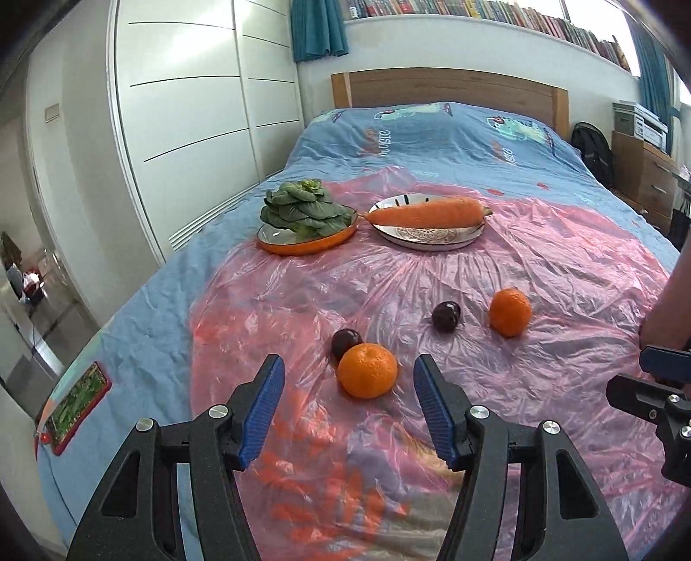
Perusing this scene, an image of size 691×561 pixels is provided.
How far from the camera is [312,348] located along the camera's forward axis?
22.5 centimetres

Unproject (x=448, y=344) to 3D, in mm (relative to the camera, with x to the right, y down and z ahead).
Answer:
(90, 47, 220)

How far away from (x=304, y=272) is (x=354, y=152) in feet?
2.770

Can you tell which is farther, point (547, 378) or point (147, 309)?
point (147, 309)

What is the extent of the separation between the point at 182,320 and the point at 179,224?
719 mm

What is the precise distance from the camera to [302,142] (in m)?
1.046

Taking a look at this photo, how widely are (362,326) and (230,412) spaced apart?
0.183 metres

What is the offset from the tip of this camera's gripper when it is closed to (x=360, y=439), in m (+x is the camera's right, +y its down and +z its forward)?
(0.010, 0.067, 0.031)

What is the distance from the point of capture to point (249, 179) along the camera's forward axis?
45.50 inches

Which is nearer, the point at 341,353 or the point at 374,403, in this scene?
the point at 374,403

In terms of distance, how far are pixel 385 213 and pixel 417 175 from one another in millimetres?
343

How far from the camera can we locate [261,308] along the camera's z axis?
27.6cm

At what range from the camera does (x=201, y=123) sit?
785mm

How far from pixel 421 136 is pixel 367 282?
0.903m

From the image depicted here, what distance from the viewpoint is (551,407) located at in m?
0.150

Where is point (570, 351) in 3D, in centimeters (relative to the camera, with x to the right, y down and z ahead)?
(21.2, 5.7, 18.1)

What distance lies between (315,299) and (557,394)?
254 millimetres

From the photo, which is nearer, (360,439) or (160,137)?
(360,439)

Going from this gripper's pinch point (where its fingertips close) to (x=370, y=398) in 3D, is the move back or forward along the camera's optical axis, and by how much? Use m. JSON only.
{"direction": "forward", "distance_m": 0.057}

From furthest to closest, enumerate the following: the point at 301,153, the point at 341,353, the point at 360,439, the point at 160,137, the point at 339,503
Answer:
the point at 301,153, the point at 160,137, the point at 341,353, the point at 360,439, the point at 339,503

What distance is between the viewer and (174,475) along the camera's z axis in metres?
0.055

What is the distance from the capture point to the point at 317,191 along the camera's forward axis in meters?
0.396

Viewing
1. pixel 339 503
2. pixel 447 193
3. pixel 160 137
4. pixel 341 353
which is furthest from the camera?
pixel 160 137

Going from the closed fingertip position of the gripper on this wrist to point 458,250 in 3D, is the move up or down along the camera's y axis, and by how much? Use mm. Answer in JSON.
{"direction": "up", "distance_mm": 90}

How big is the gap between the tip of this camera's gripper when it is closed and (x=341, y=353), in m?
0.090

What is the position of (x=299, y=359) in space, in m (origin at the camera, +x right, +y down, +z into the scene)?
(-0.040, 0.057, 0.217)

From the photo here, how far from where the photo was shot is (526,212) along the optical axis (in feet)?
1.347
